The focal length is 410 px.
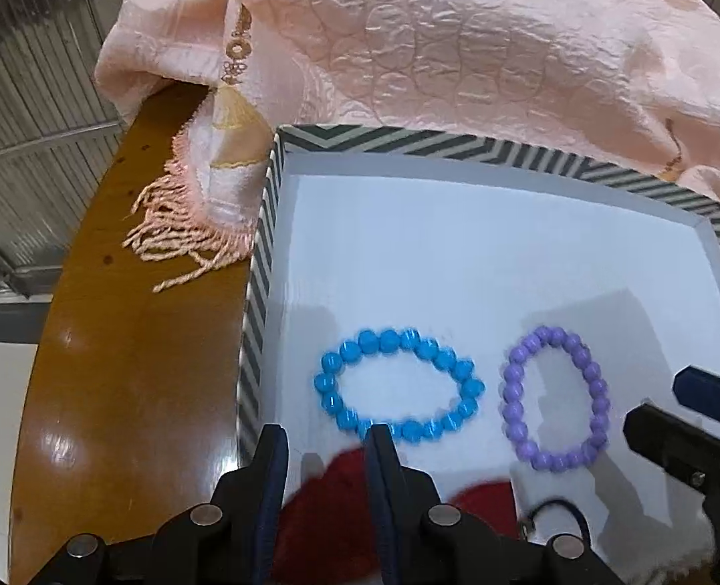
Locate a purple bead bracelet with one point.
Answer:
(555, 398)

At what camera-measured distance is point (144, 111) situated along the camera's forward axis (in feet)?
0.874

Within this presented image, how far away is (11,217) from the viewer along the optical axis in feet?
2.398

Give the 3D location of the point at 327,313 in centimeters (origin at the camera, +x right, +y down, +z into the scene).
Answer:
(-1.5, 0.9, 18.6)

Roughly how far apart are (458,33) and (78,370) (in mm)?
273

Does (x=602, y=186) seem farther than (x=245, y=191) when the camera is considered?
Yes

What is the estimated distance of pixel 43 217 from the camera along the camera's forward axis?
29.69 inches

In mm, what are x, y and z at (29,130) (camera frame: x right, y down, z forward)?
(-608, -328, 542)

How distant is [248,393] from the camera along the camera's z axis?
0.447 feet

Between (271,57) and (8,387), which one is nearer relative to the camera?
(271,57)

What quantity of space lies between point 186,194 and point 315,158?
0.253 ft

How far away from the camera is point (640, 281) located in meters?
0.216

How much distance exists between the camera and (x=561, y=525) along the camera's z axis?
0.148m

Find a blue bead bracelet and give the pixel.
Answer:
(398, 386)

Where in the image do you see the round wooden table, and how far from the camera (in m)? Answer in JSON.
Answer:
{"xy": [114, 385], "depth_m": 0.166}

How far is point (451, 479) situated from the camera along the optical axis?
0.156 m

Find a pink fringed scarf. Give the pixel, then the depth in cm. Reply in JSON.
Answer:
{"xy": [462, 51], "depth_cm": 20.9}

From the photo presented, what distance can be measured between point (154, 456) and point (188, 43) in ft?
0.685

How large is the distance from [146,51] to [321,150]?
0.119 m

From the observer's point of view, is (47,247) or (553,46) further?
(47,247)

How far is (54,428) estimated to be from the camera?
15.1 centimetres
